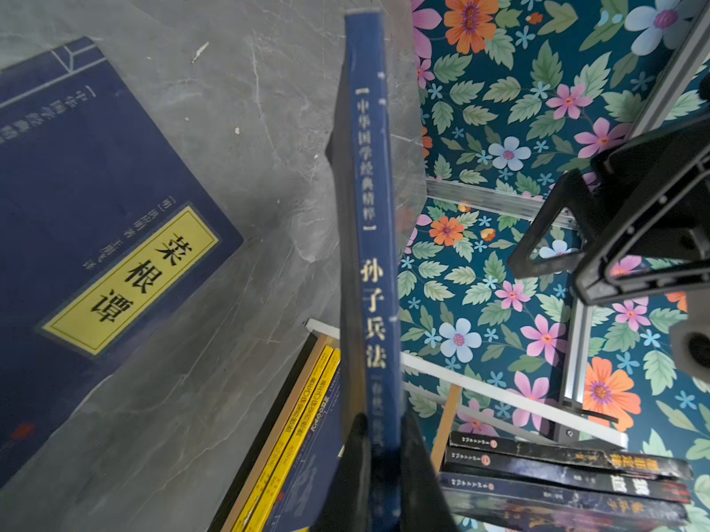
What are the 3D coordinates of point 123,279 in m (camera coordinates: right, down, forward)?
(-0.134, 0.007, 0.188)

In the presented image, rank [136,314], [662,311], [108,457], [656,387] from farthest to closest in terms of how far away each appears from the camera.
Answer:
[662,311], [656,387], [108,457], [136,314]

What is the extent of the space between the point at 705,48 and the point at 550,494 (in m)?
0.556

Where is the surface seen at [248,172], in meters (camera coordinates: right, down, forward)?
(-0.089, -0.076, 0.263)

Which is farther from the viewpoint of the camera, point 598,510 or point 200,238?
point 598,510

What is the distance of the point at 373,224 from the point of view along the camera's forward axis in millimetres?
73

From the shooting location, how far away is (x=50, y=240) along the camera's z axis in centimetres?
15.9

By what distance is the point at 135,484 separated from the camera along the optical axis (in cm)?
25.2

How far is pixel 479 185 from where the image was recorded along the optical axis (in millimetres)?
751

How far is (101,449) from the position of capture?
8.78 inches

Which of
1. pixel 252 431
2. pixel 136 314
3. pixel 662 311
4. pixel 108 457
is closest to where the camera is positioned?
pixel 136 314

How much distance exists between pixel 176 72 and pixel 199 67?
0.66 inches

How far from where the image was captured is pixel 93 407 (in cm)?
21.1

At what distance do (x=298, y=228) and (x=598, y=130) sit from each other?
1.897 feet

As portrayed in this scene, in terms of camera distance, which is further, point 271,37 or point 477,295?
point 477,295

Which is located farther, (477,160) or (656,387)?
(477,160)

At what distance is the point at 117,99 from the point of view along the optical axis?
0.165 metres

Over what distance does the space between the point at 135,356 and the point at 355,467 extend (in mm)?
217

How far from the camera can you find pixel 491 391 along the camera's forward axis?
30.3 centimetres

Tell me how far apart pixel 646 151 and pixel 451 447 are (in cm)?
28.2

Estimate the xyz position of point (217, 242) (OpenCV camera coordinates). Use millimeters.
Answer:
(-98, -17, 226)

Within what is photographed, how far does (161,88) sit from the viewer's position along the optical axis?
19.1 centimetres

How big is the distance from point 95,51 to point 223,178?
0.100 metres
